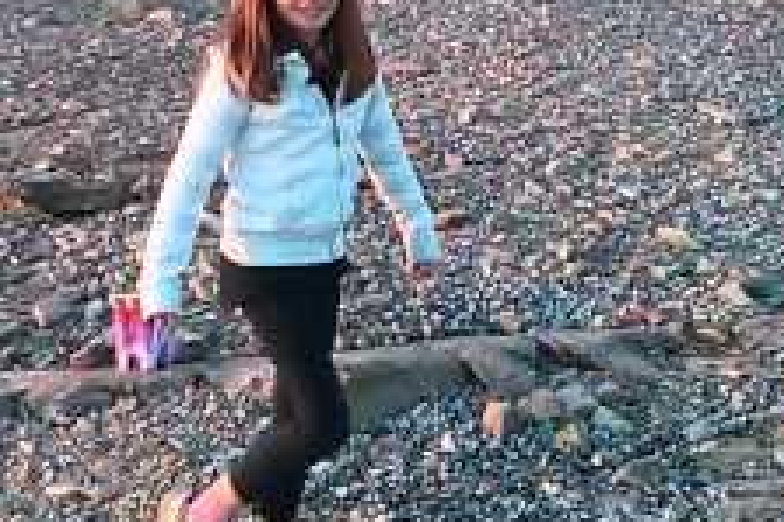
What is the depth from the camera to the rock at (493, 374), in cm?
496.5
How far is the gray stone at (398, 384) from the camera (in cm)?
485.5
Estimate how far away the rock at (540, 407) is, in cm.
469.5
